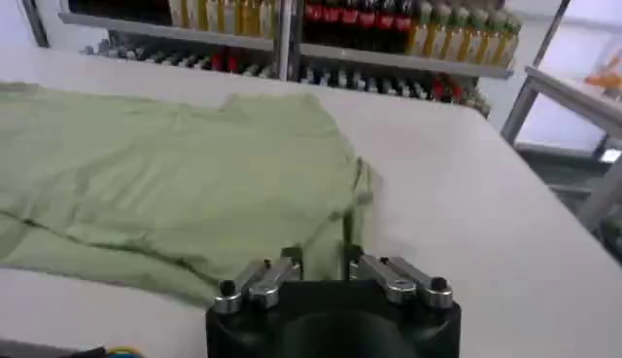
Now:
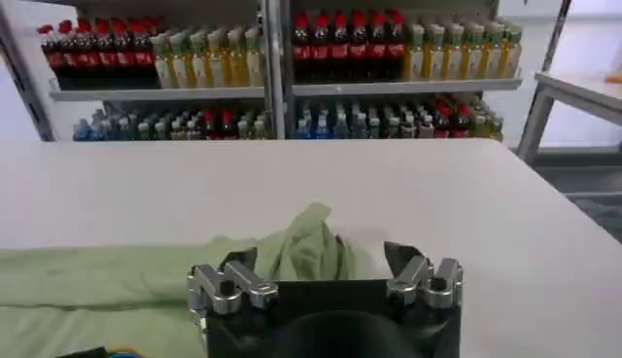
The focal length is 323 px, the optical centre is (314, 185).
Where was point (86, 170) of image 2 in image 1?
[115, 80]
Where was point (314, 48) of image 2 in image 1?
[326, 9]
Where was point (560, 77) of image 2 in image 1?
[547, 72]
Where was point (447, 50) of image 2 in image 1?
[450, 31]
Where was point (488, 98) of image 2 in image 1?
[481, 86]
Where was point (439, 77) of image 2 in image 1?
[439, 57]
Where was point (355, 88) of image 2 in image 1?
[359, 55]
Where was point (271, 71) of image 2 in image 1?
[281, 24]
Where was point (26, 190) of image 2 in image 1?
[63, 87]
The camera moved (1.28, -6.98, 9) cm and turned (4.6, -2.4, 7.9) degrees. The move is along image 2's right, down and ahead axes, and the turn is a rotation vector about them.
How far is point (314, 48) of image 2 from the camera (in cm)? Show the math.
In image 1: (326, 9)
Lens distortion: small
With the camera's turn undone = (326, 9) rotated by (-4.6, 2.4, -7.9) degrees = (317, 40)
Disparity in y = 40 − 48 = -8 px, too small to triangulate
Depth ≈ 122.1 cm
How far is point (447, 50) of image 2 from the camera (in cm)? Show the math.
In image 1: (450, 31)
Lens distortion: small
With the camera's turn undone = (450, 31) rotated by (-4.6, 2.4, -7.9) degrees = (440, 42)
Disparity in y = 42 − 50 = -8 px, too small to triangulate
Depth ≈ 120.3 cm
